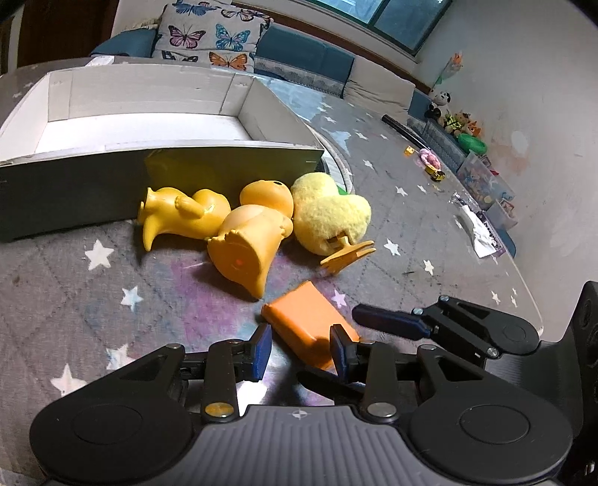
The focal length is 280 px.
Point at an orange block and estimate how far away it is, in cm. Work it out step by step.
Pixel: (305, 323)
Endpoints: (287, 345), (332, 305)
Apparent size = sqrt((332 - 287)**2 + (345 - 305)**2) = 60 px
Actual size ~ 4.2 cm
Distance = focal length * actual size / apparent size = 280 * 4.2 / 60 = 19.6 cm
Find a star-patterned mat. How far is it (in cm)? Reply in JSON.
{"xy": [93, 295], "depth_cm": 14.6}
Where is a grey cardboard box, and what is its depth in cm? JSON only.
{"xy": [75, 190], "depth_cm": 13.6}
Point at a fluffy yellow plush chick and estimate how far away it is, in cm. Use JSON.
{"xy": [329, 217], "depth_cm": 21.2}
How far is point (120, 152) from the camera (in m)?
0.135
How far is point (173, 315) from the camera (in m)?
0.166
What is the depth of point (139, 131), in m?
0.247
